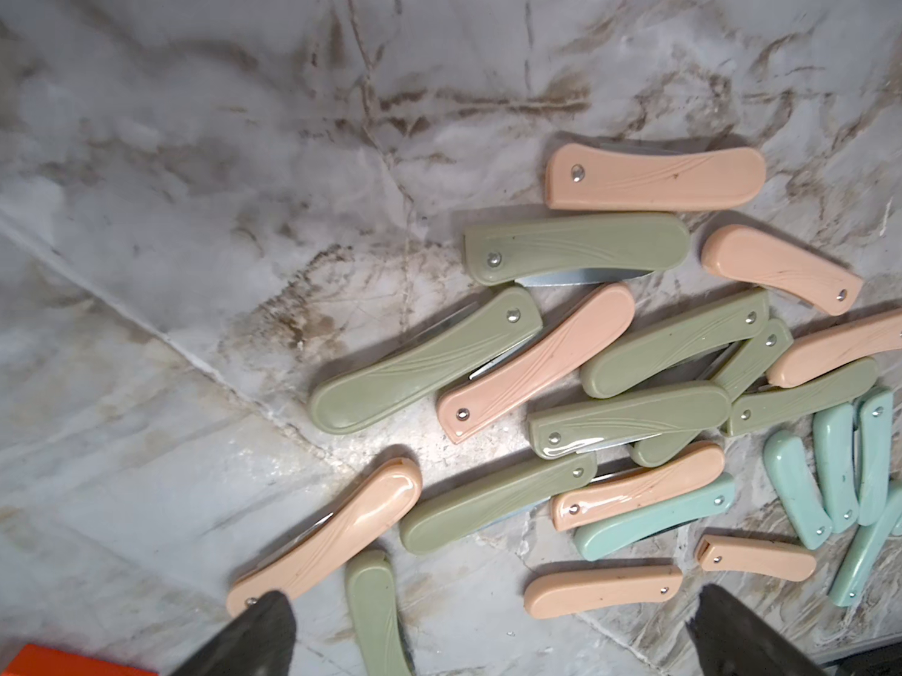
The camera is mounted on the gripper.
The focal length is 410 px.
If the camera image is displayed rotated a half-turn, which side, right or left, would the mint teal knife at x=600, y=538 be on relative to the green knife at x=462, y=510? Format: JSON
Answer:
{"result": "left"}
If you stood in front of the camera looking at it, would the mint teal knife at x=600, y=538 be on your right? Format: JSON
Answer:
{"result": "no"}
